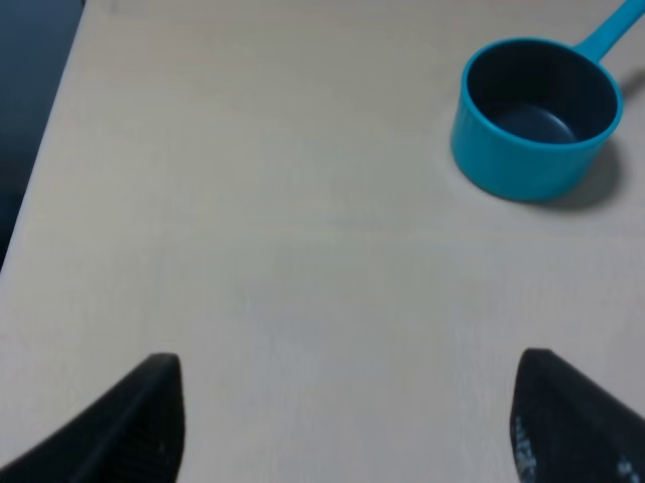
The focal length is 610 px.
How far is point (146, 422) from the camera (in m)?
0.101
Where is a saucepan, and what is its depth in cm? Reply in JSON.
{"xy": [534, 115], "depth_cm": 49.6}
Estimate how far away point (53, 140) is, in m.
0.469
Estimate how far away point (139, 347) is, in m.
0.379
